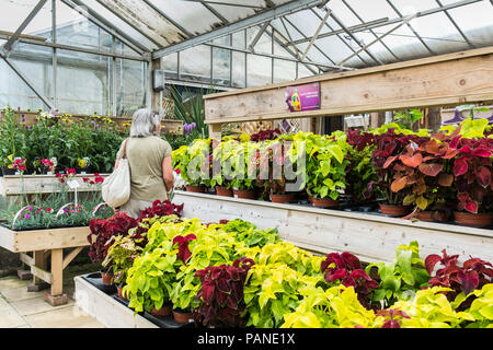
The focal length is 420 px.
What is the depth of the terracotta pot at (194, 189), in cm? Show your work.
Endpoints: (185, 188), (205, 189)
Real size ≈ 10.9 cm
Size in the image = √((205 - 185)² + (189 - 188)²) = 20 px
Depth = focal length × real size / size in the image = 420 × 10.9 / 20 = 228.9 cm
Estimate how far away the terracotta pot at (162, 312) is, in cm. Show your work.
Endpoints: (151, 313), (171, 310)
Real size ≈ 7.1 cm
Size in the image = √((171 - 151)² + (313 - 310)²) = 20 px
Depth = focal length × real size / size in the image = 420 × 7.1 / 20 = 149.1 cm
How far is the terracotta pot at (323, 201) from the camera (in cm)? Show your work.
Endpoints: (309, 200), (338, 203)
Real size ≈ 12.1 cm
Size in the image = √((338 - 309)² + (203 - 200)²) = 29 px
Depth = focal length × real size / size in the image = 420 × 12.1 / 29 = 175.2 cm
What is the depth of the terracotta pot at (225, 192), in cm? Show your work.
Endpoints: (215, 190), (233, 192)
Real size ≈ 9.1 cm
Size in the image = √((233 - 215)² + (192 - 190)²) = 18 px
Depth = focal length × real size / size in the image = 420 × 9.1 / 18 = 212.3 cm
